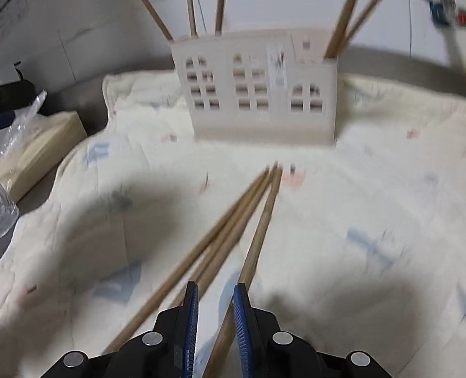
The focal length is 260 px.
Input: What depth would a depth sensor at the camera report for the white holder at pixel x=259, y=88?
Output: 0.276 m
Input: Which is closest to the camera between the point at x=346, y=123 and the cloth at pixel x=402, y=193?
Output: The cloth at pixel x=402, y=193
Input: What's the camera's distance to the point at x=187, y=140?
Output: 0.359 m
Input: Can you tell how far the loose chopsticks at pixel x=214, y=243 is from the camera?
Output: 0.204 m
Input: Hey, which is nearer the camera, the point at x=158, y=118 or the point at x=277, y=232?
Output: The point at x=277, y=232
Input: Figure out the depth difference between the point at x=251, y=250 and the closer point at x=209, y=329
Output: 0.044 m
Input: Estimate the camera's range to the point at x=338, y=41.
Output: 0.213 m
